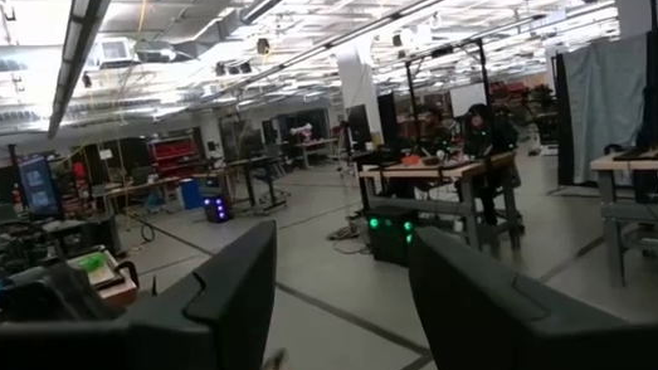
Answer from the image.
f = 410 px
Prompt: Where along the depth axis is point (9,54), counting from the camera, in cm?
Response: About 393.3 cm

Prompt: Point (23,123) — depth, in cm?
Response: About 455.6 cm

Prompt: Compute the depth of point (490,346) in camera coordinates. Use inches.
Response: About 2.7 in

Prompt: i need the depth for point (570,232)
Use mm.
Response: About 3635 mm

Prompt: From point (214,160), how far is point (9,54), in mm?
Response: About 2601 mm

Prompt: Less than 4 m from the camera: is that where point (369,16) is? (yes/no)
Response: No

